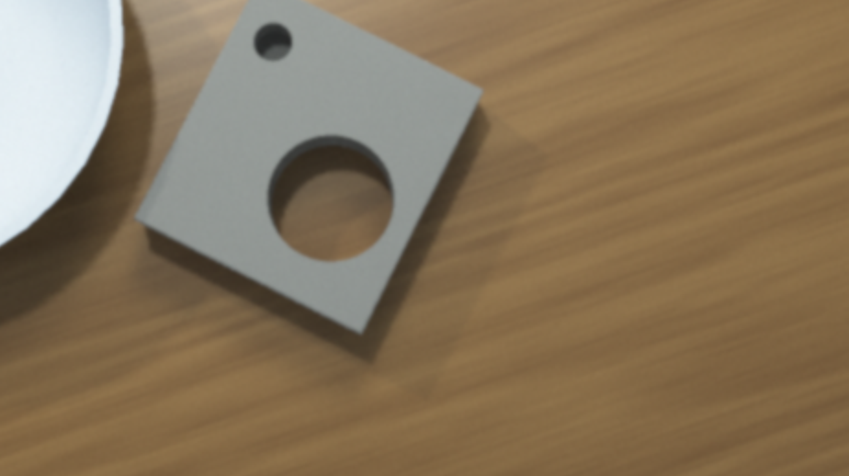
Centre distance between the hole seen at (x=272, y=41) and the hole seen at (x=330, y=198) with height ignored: 4.7 cm
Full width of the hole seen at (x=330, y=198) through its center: 3.5 cm
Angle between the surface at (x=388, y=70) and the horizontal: 0 degrees
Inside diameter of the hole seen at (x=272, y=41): 1.1 cm
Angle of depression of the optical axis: 85 degrees
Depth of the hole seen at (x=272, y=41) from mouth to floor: 1.1 cm
